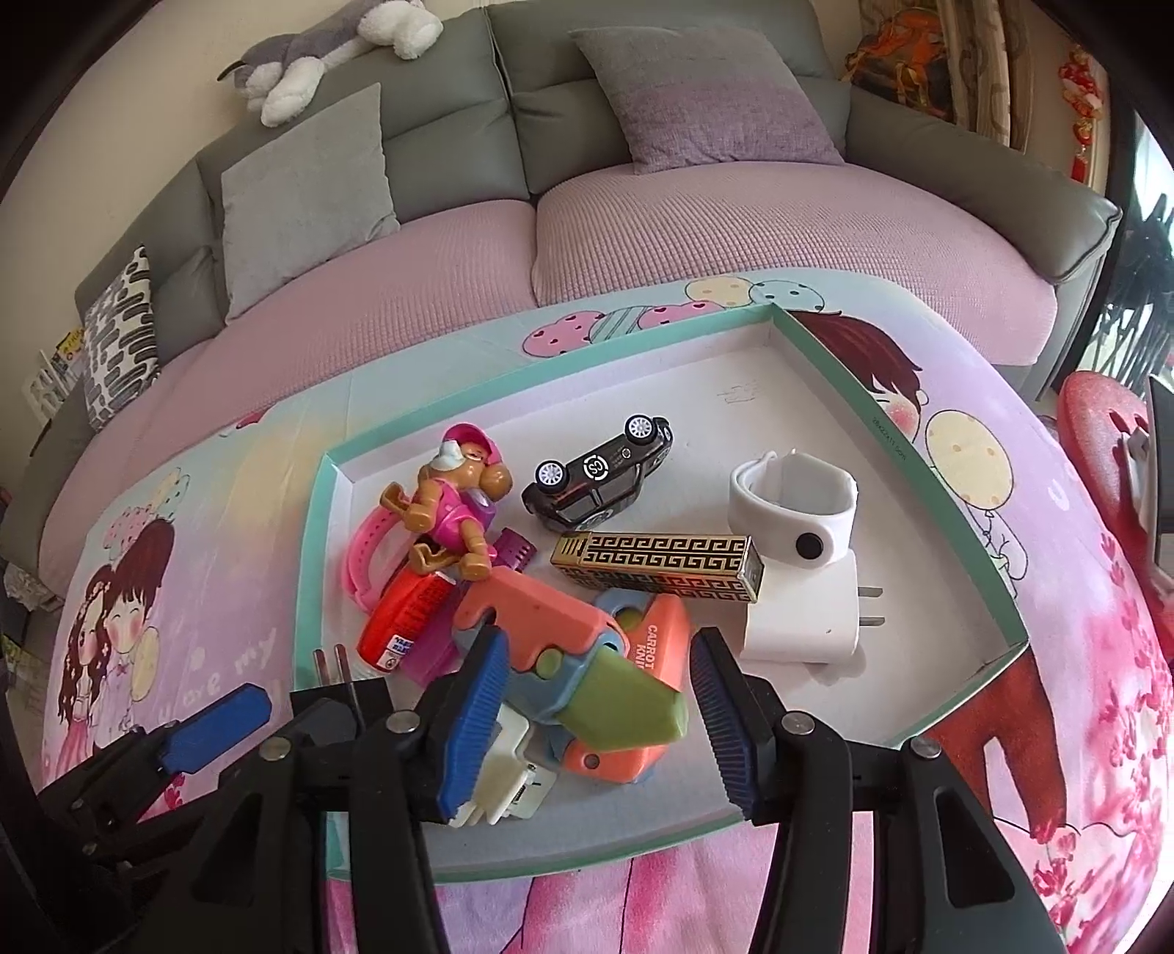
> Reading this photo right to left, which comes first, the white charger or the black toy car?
The white charger
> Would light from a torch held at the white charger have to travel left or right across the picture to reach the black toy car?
Left
